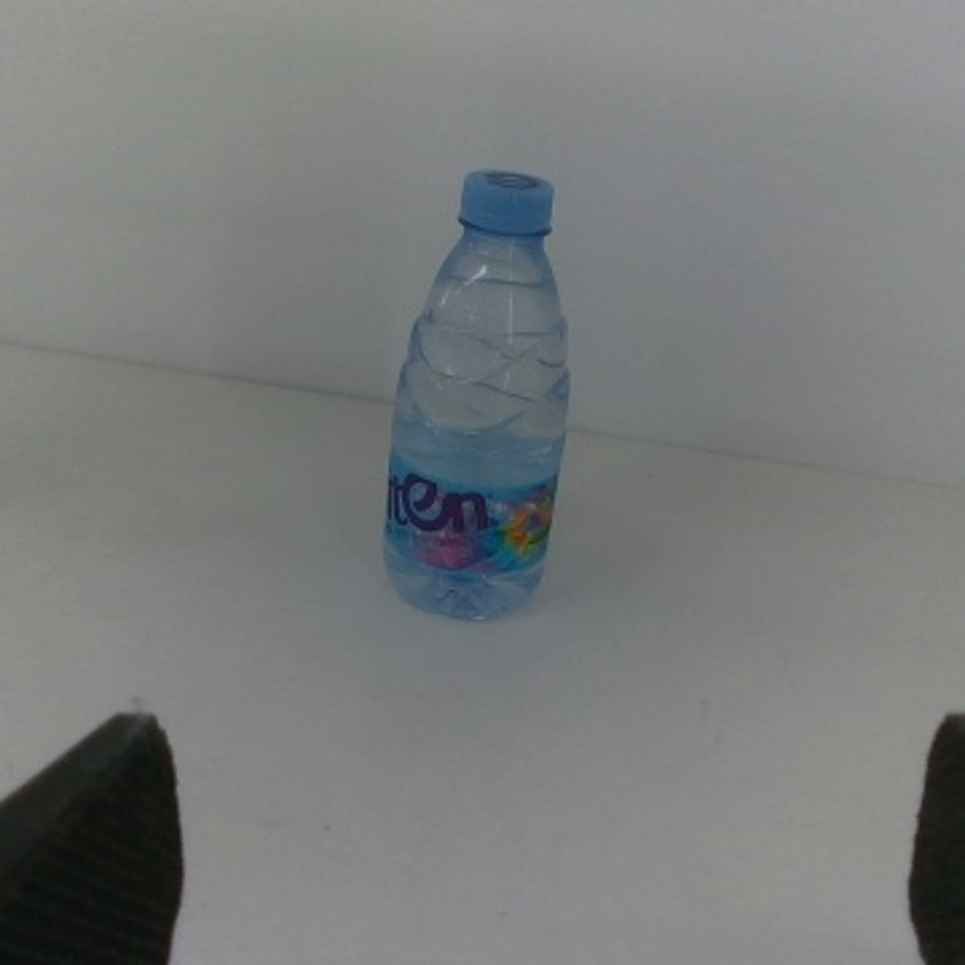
- Robot, how far up or down in your own frame do you need to shift to line up with the blue cap? Answer in a sentence.
- That's 2.0 cm up, gripper frame.
- how much further forward from the jaw tips to the blue cap
Tell me briefly.
- Roughly 30.6 cm.
